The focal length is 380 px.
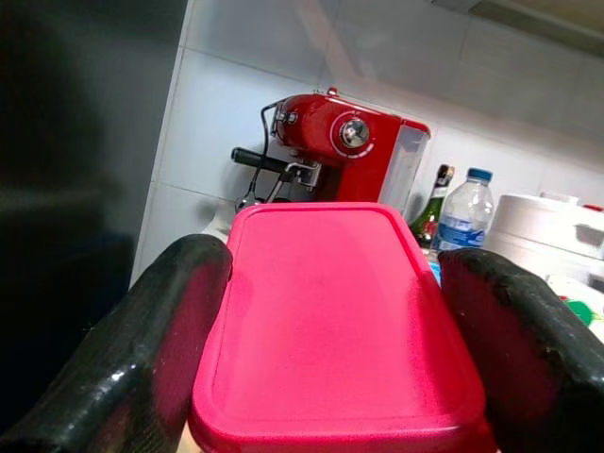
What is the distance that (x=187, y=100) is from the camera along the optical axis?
0.76m

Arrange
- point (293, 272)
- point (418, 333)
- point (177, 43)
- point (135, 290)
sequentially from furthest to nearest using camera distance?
point (177, 43)
point (293, 272)
point (418, 333)
point (135, 290)

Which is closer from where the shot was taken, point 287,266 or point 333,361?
point 333,361

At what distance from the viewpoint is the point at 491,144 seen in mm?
834

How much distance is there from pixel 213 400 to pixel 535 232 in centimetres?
63.3

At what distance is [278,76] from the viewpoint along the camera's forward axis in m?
0.77

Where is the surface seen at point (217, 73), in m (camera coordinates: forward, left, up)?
(0.753, 0.166, 0.293)

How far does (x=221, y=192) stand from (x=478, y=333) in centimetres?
75.8

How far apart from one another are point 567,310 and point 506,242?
2.037ft

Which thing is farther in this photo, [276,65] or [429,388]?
[276,65]

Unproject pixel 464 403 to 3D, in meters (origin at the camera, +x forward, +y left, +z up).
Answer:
(0.072, -0.031, -0.034)

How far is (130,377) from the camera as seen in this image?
0.178ft

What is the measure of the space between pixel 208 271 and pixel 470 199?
482 mm

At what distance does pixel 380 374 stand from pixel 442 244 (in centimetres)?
47.1

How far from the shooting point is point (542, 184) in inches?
33.38

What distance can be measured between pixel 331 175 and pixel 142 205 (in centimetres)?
35.2

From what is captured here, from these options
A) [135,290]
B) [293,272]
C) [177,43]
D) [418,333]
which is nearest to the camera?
[135,290]

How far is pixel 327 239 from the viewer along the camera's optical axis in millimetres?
125

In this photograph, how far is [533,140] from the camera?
838 millimetres

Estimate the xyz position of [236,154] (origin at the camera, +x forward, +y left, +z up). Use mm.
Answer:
(665, 113, 117)

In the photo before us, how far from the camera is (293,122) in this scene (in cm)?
60.9

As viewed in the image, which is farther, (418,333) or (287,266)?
(287,266)

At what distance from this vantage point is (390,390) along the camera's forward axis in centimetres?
7.6
